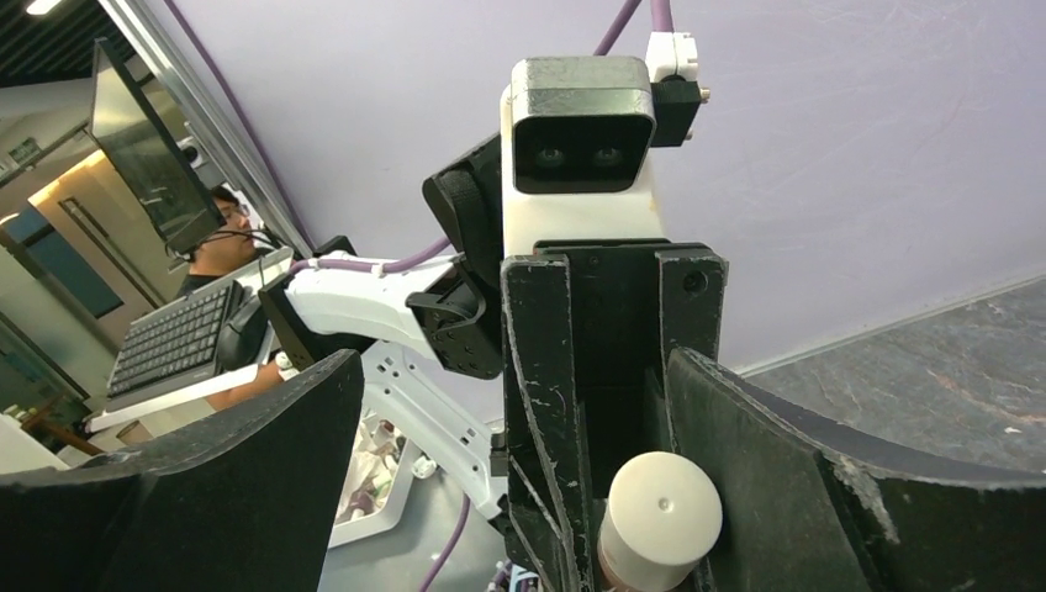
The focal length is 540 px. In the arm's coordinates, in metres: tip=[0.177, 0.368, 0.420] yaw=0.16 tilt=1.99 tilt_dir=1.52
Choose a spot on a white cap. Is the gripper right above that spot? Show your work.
White cap: pixel (663, 521)
Going straight down, the gripper lands at: (554, 427)
Offset right in the image ~ 0.023 m
Offset up in the image ~ -0.049 m
Image right, in the arm's axes = (cos(yaw), sin(yaw)) = (cos(0.16), sin(0.16)) = (0.987, 0.159)
Image up, in the arm's axes = (-sin(yaw), cos(yaw)) = (-0.159, 0.987)
Move = offset right * image right + offset up * image up = 0.023 * (0.987, 0.159) + (-0.049) * (-0.159, 0.987) = (0.030, -0.045) m
New position = tip + move = (0.177, 0.368) + (0.030, -0.045) = (0.207, 0.323) m
Length of the move = sqrt(0.030**2 + (-0.045)**2) = 0.054 m
Lined up (within 0.02 m)? 0.054 >= 0.02, so no
